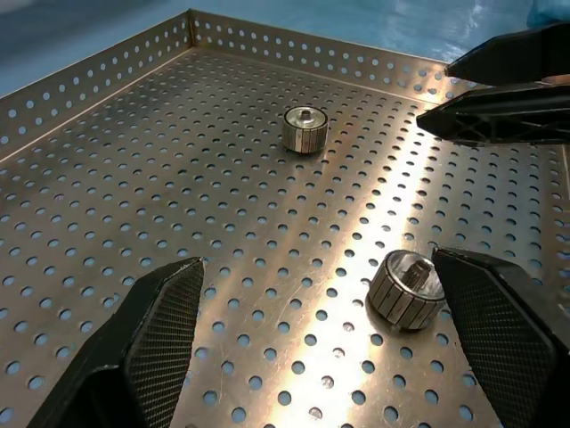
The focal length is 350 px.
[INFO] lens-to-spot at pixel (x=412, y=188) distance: 10.4 inches.
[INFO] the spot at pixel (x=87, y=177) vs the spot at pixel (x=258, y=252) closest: The spot at pixel (x=258, y=252).
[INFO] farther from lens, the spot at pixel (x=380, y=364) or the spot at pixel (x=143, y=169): The spot at pixel (x=143, y=169).
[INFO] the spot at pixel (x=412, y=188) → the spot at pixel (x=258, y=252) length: 5.1 inches.
